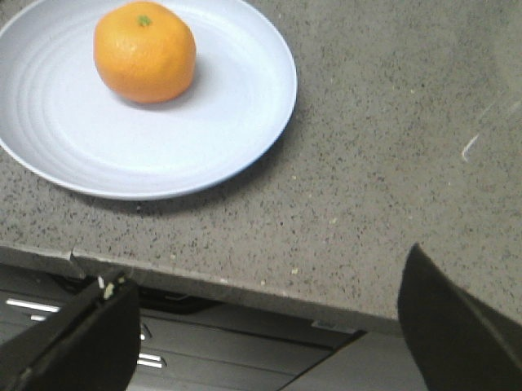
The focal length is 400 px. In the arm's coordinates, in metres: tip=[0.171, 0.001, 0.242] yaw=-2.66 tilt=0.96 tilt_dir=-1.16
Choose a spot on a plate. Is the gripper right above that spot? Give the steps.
Plate: at (213, 122)
Spot straight below the gripper: (245, 376)
Error right in the image ~ -0.028 m
Error up in the image ~ 0.180 m
Image right, in the arm's axes = (cos(yaw), sin(yaw)) = (cos(-2.66), sin(-2.66)) = (-0.886, -0.463)
Image up, in the arm's axes = (-sin(yaw), cos(yaw)) = (0.463, -0.886)
Move = error right * image right + error up * image up = -0.028 * (-0.886, -0.463) + 0.180 * (0.463, -0.886) = (0.108, -0.147) m
Goal = tip + move = (0.171, 0.001) + (0.108, -0.147) = (0.279, -0.146) m
Length of the move = sqrt(0.108**2 + (-0.147)**2) = 0.182 m
Lined up (within 0.02 m)? 0.182 >= 0.02, so no
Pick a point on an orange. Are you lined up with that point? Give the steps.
Orange: at (144, 53)
Spot straight below the gripper: (245, 376)
Error right in the image ~ -0.074 m
Error up in the image ~ 0.190 m
Image right, in the arm's axes = (cos(yaw), sin(yaw)) = (cos(-2.66), sin(-2.66)) = (-0.886, -0.463)
Image up, in the arm's axes = (-sin(yaw), cos(yaw)) = (0.463, -0.886)
Move = error right * image right + error up * image up = -0.074 * (-0.886, -0.463) + 0.190 * (0.463, -0.886) = (0.154, -0.134) m
Goal = tip + move = (0.171, 0.001) + (0.154, -0.134) = (0.325, -0.133) m
Length of the move = sqrt(0.154**2 + (-0.134)**2) = 0.204 m
Lined up (within 0.02 m)? 0.204 >= 0.02, so no
